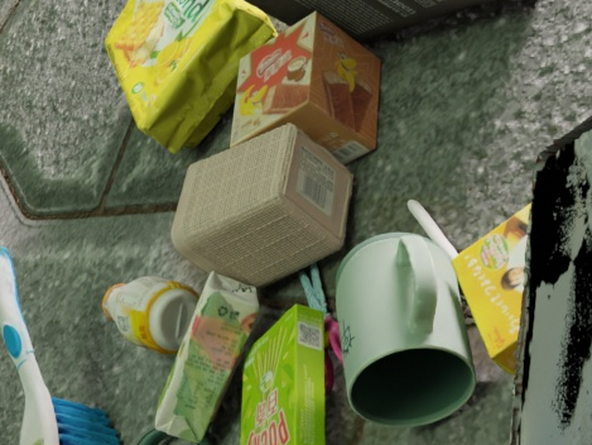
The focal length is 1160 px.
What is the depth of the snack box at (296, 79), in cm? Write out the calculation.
Edges: (318, 13), (319, 144)
Real size ≈ 10.6 cm
Size in the image = √((319 − 318)² + (144 − 13)²) = 131 px
Distance = focal length × real size ÷ size in the image = 1160 × 10.6 ÷ 131 = 93.9 cm
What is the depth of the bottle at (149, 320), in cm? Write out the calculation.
Edges: (105, 291), (188, 325)
Real size ≈ 7.8 cm
Size in the image = √((188 − 105)² + (325 − 291)²) = 90 px
Distance = focal length × real size ÷ size in the image = 1160 × 7.8 ÷ 90 = 100.5 cm
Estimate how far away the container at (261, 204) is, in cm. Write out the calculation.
Edges: (176, 206), (349, 204)
Real size ≈ 13.5 cm
Size in the image = √((349 − 176)² + (206 − 204)²) = 173 px
Distance = focal length × real size ÷ size in the image = 1160 × 13.5 ÷ 173 = 90.5 cm
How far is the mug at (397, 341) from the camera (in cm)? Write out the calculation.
Edges: (387, 233), (418, 427)
Real size ≈ 12.5 cm
Size in the image = √((418 − 387)² + (427 − 233)²) = 196 px
Distance = focal length × real size ÷ size in the image = 1160 × 12.5 ÷ 196 = 74.0 cm
